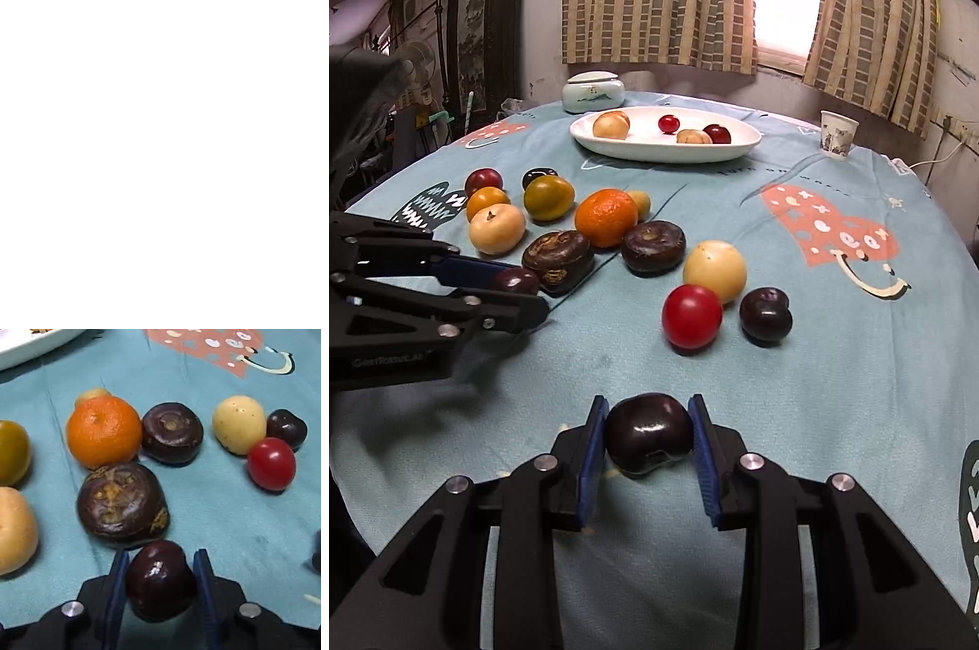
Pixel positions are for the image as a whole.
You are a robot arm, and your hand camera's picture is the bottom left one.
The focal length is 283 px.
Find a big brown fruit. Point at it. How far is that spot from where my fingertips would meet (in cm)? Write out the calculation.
Where the fingertips would meet: at (159, 557), depth ~ 13.1 cm
Big brown fruit: at (122, 498), depth ~ 12.8 cm
Ahead = object depth - fingertip depth = 12.8 - 13.1 = -0.3 cm
Right of the fingertips ~ -1.7 cm
Down from the fingertips ~ -2.8 cm
Total distance = sqrt(ahead**2 + right**2 + down**2) = sqrt((-0.3)**2 + (-1.7)**2 + (-2.8)**2) = 3.3 cm
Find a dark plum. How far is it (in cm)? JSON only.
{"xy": [160, 581], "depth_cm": 10.5}
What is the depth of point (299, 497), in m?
0.166
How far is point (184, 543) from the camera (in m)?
0.142
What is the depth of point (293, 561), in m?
0.138
